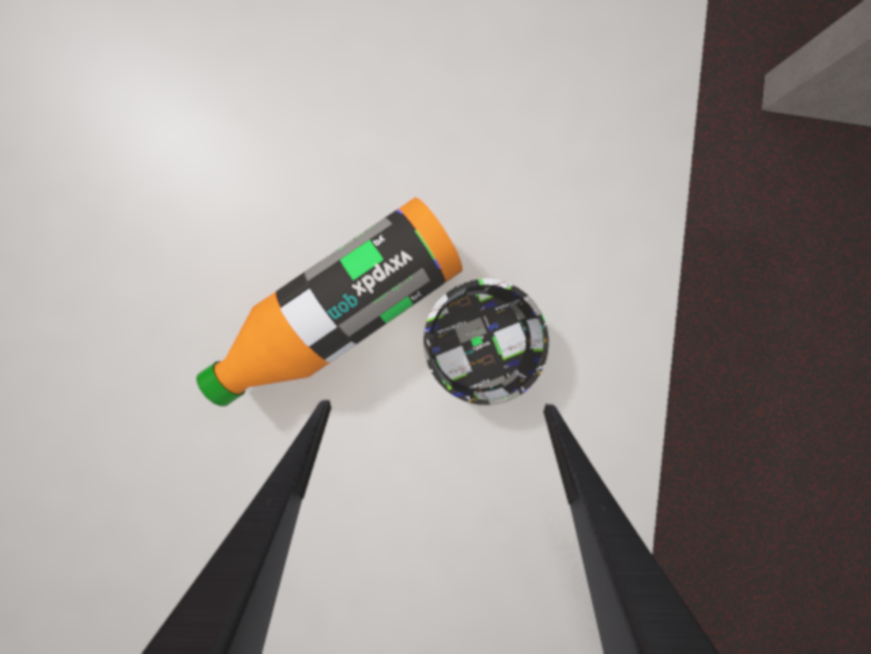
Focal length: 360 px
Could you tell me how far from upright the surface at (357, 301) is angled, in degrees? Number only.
68
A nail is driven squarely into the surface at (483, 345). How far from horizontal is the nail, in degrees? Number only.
90
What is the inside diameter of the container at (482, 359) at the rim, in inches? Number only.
3
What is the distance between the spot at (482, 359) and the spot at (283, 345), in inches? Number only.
6
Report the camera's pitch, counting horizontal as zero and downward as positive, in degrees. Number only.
87
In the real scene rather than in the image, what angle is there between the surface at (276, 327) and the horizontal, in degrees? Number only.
6
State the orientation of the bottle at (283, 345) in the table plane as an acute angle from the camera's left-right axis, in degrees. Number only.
35
